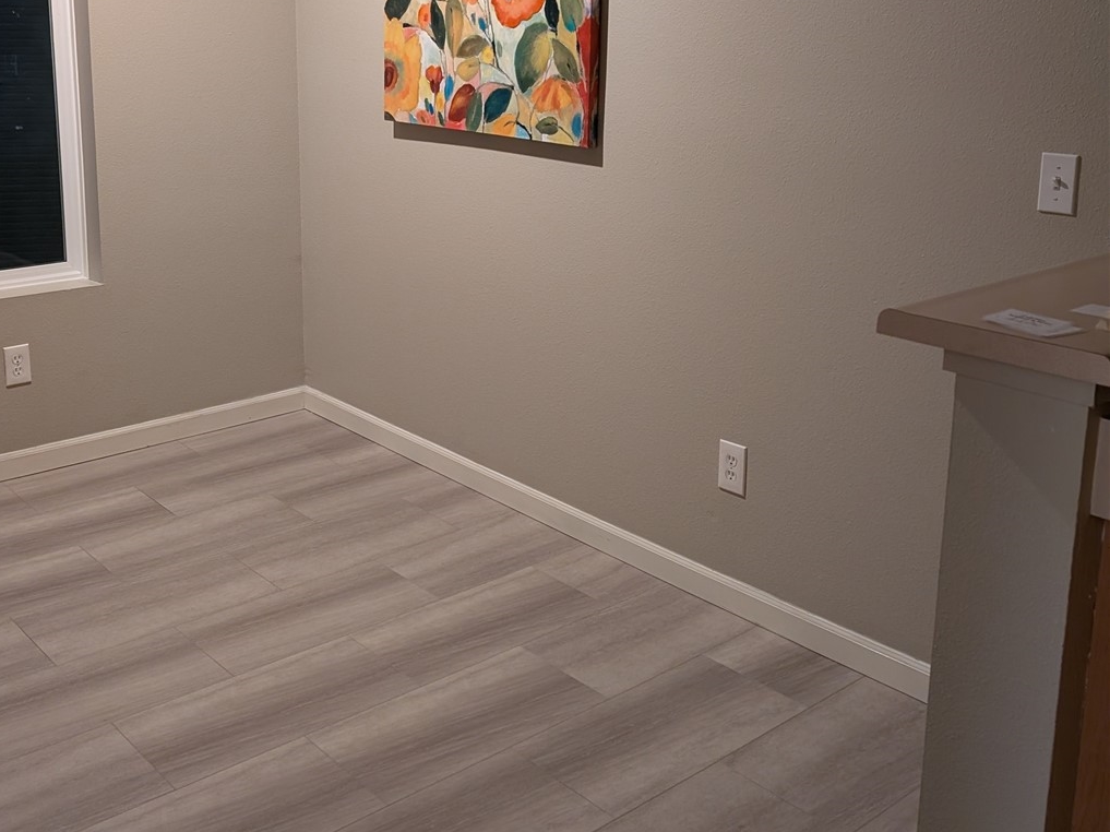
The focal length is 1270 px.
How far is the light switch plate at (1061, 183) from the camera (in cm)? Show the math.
Endpoints: (1061, 153), (1055, 214)
Actual span ≈ 11.0 cm
Apparent span = √((1061 - 1055)² + (214 - 153)²) = 61 px
Depth = focal length × actual span / apparent span = 1270 × 11.0 / 61 = 229.0 cm
